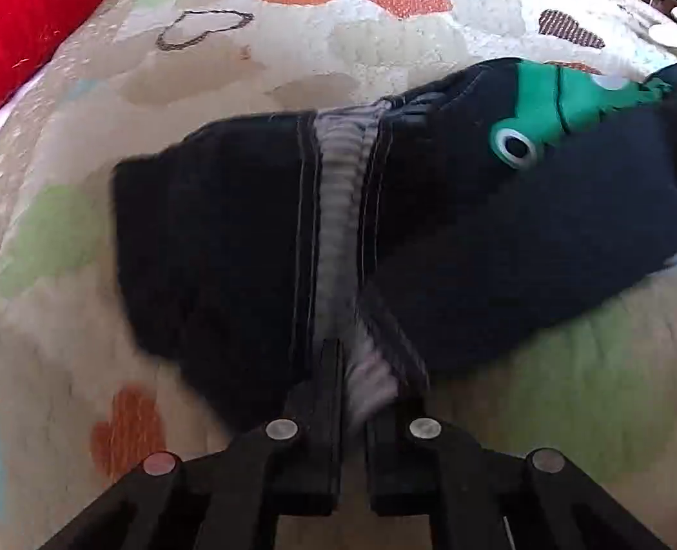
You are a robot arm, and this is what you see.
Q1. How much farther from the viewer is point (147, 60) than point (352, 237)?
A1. 154 millimetres.

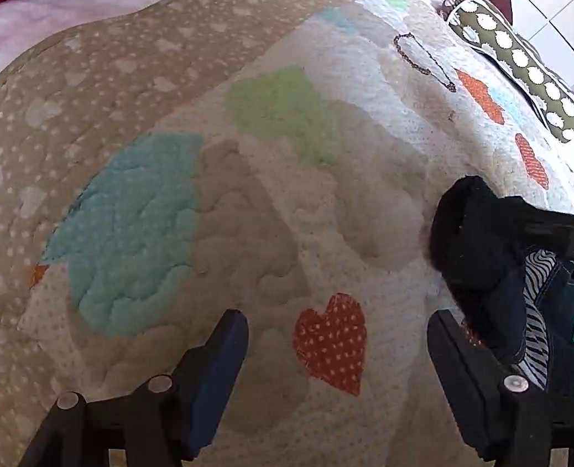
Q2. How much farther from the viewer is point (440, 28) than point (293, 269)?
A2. 305 millimetres.

